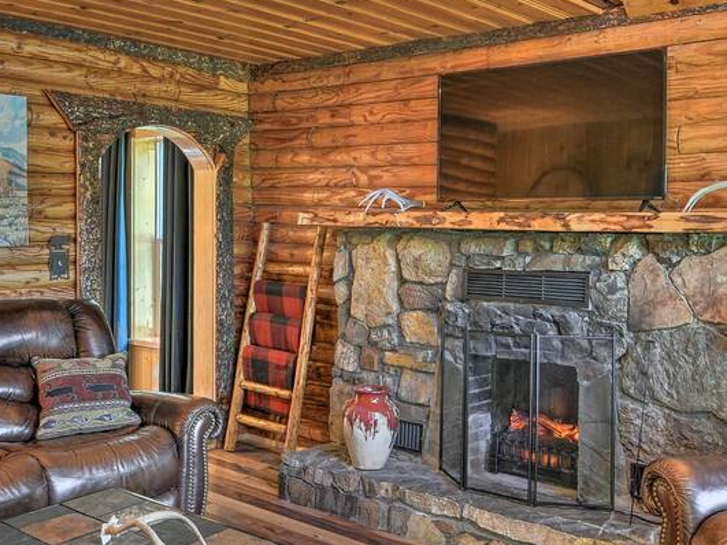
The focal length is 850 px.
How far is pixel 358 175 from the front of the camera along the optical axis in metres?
5.22

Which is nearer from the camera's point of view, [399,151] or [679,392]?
[679,392]

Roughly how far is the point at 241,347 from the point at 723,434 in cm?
299

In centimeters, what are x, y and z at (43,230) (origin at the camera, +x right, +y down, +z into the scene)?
(-177, -24, 466)

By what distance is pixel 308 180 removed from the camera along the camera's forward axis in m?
5.49

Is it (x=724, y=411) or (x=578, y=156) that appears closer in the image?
(x=724, y=411)

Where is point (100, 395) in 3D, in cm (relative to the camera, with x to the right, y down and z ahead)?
(-118, 54, 386)

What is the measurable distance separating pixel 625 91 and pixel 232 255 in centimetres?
280

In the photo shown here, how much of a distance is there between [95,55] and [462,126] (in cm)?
213

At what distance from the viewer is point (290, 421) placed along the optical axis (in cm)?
507

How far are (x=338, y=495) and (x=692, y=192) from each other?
2.21 m

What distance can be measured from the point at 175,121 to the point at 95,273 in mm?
1084

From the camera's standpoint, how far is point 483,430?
4.21 metres

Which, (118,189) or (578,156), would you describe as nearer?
(578,156)

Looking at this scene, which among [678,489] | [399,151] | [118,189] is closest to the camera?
[678,489]

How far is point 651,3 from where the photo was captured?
3.91m

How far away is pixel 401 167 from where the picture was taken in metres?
5.00

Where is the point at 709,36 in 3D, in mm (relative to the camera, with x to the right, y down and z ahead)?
(1580, -1088, 3812)

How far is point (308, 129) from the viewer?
5467 millimetres

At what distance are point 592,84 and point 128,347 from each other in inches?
166

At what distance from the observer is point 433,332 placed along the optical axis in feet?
14.5

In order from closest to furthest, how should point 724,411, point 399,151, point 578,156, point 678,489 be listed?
point 678,489 < point 724,411 < point 578,156 < point 399,151

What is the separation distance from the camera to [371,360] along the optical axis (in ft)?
15.4
